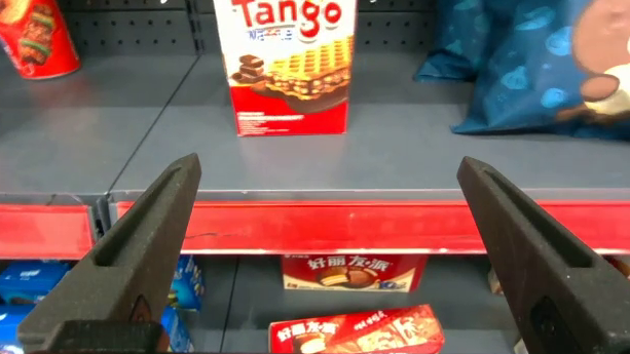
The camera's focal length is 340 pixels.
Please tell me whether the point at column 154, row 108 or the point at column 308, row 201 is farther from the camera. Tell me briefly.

the point at column 154, row 108

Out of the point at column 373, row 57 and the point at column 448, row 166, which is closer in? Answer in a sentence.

The point at column 448, row 166 is closer.

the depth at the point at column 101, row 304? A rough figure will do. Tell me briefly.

Approximately 6 cm.

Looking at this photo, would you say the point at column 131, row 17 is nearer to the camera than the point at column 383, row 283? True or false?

True.

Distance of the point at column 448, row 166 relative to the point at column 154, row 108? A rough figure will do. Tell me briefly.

roughly 30 cm

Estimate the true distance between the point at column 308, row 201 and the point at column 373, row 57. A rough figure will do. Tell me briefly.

About 31 cm.

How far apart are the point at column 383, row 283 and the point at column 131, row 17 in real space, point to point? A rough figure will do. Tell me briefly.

~61 cm

